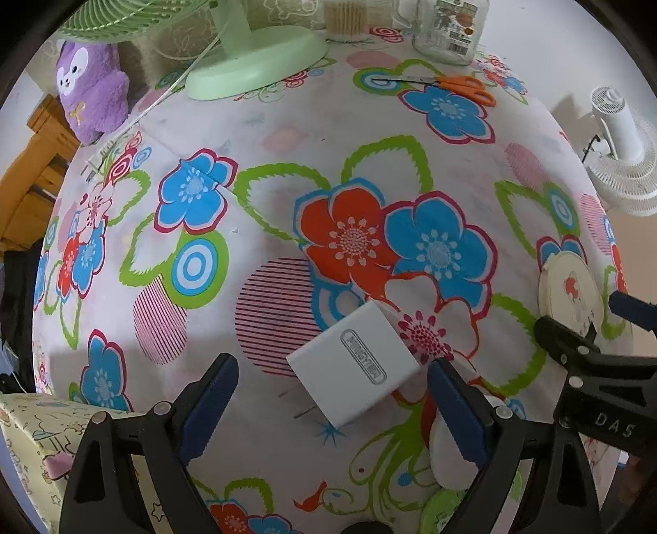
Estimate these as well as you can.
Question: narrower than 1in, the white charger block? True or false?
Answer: False.

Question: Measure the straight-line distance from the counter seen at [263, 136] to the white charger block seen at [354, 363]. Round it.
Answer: 7in.

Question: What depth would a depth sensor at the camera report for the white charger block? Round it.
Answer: 4in.

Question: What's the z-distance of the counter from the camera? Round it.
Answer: 6in.

